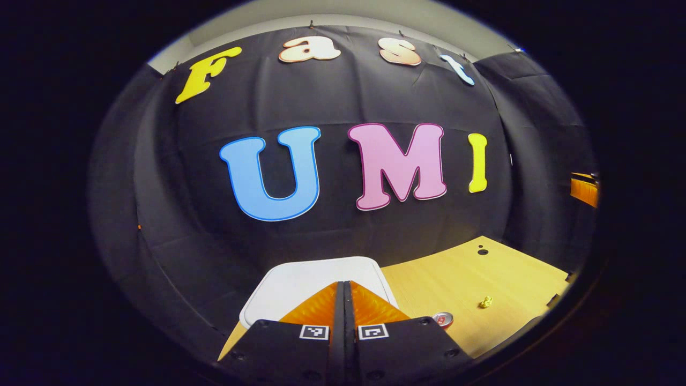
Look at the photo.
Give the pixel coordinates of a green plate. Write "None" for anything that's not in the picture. None
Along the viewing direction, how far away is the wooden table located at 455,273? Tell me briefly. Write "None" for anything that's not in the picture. 497 mm, roughly.
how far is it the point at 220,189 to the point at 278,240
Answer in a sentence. It comes to 288 mm.
